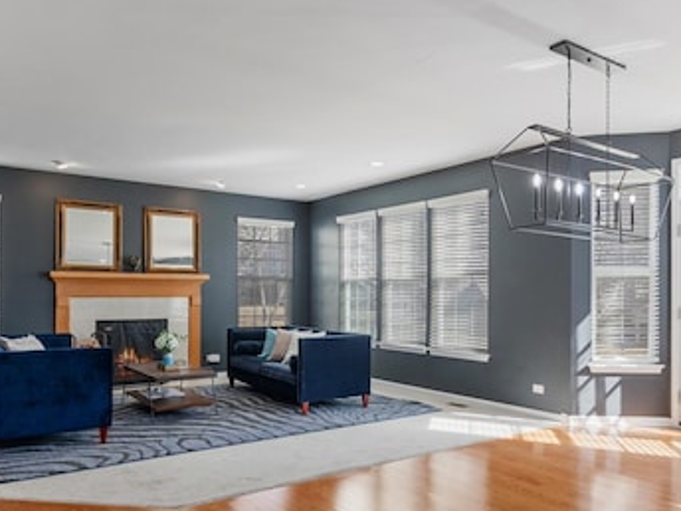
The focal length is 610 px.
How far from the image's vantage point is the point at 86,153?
264 inches

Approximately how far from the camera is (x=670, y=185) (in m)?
5.41

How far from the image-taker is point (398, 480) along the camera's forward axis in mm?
3906

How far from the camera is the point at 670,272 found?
209 inches

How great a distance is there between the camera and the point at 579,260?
5565 mm

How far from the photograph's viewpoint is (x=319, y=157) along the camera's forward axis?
6.69m

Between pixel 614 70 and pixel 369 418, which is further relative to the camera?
pixel 369 418

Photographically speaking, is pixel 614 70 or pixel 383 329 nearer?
pixel 614 70

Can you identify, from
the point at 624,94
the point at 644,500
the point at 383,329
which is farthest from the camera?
the point at 383,329

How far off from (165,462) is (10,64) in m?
2.83

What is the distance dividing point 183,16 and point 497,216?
404 centimetres

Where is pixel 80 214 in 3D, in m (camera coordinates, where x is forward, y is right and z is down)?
(7.82, -3.17, -0.47)

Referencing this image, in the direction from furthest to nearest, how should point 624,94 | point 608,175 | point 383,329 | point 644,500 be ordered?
point 383,329 → point 608,175 → point 624,94 → point 644,500

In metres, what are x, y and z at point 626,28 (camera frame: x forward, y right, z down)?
(3.35, 1.58, -1.24)

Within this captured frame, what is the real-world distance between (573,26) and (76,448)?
449cm

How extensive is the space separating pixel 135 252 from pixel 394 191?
11.4ft

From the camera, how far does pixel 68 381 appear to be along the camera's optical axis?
15.9 ft

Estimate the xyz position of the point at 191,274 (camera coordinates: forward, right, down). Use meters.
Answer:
(8.40, -1.99, 0.27)

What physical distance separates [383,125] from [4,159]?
4.35 m

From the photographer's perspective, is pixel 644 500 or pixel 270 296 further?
pixel 270 296

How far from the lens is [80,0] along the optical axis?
128 inches

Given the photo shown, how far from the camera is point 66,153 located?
6.70m

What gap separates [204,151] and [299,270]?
3340mm
